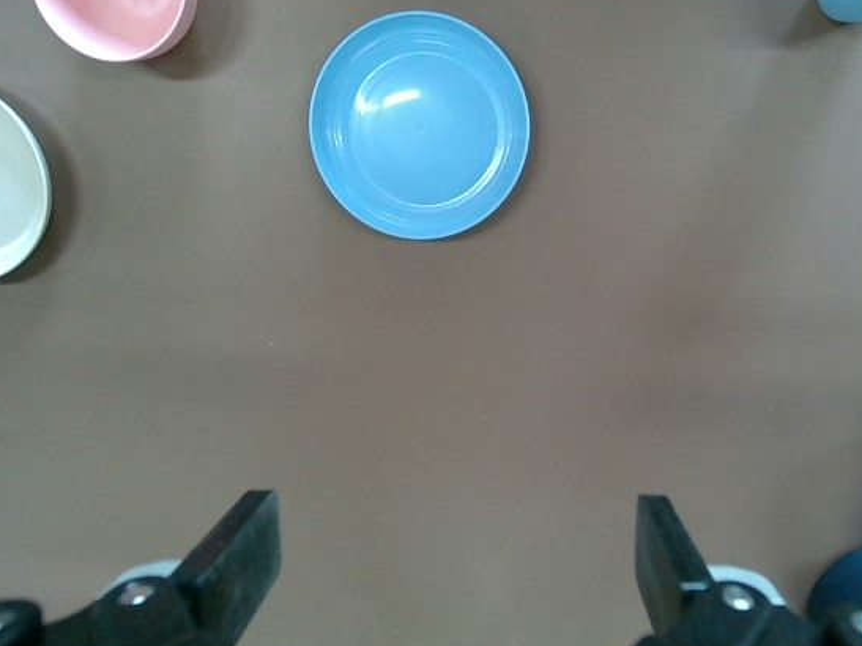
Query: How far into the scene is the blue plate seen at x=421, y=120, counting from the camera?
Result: ~56.1cm.
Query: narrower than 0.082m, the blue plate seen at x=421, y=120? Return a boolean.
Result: False
